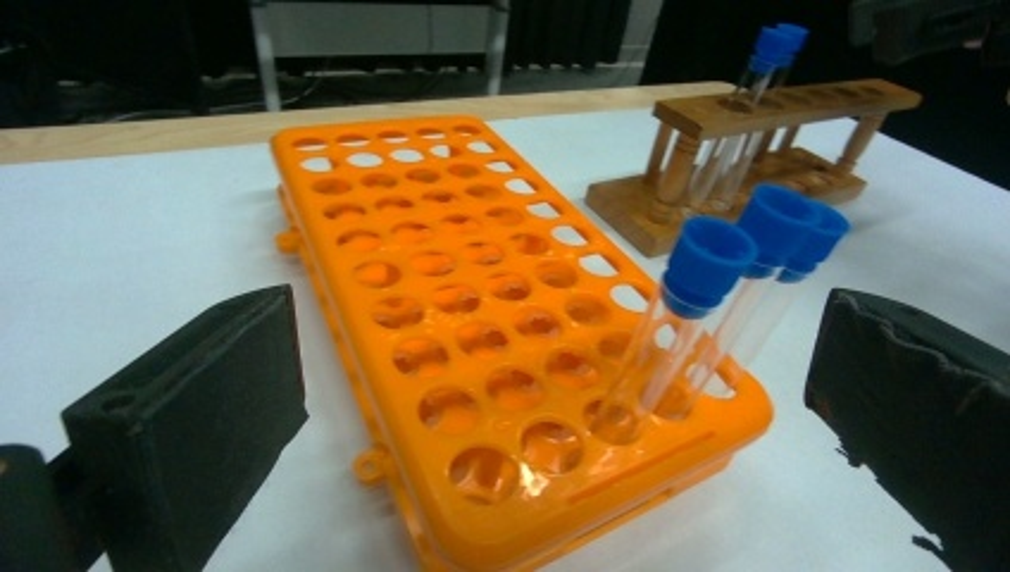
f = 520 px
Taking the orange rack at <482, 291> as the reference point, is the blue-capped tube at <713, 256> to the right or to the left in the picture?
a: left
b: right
b
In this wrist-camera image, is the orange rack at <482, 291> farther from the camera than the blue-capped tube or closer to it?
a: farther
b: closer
a
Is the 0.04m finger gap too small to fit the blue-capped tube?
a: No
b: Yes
a
